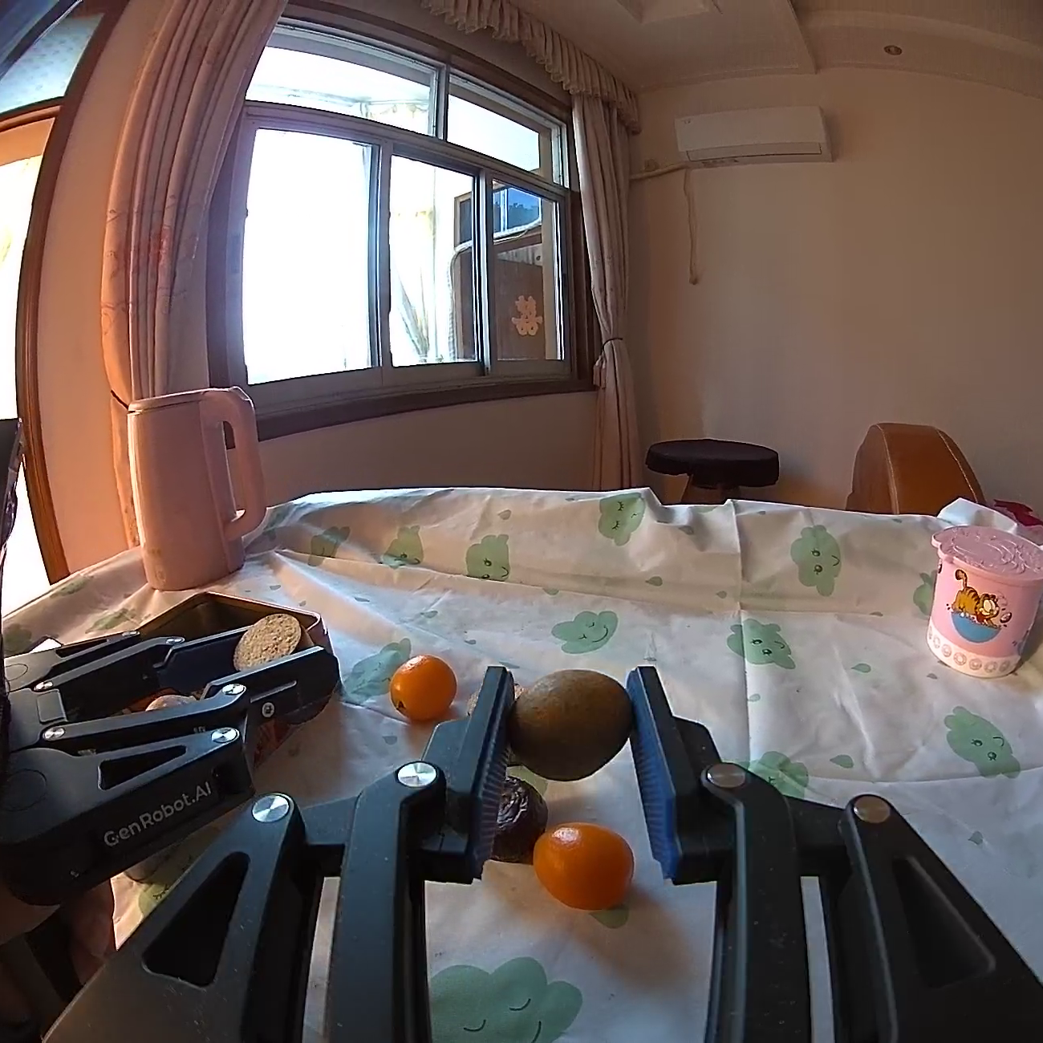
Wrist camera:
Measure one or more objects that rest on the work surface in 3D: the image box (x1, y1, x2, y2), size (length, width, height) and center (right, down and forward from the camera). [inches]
- orange tangerine: [533, 822, 634, 911]; [1.4, 1.1, 1.1]; [0.8, 5.0, 5.6] in

